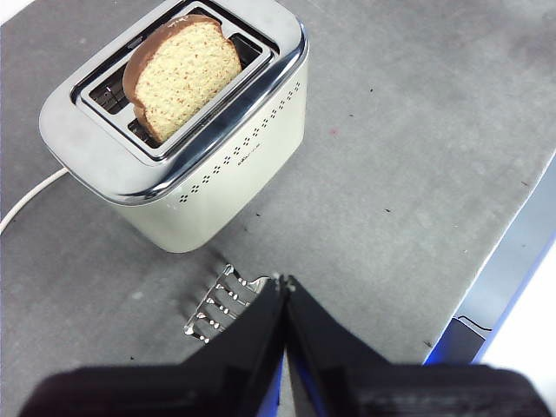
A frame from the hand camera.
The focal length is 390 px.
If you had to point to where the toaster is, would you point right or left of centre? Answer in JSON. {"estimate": "left"}
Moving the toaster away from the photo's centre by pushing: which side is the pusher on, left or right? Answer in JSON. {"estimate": "right"}
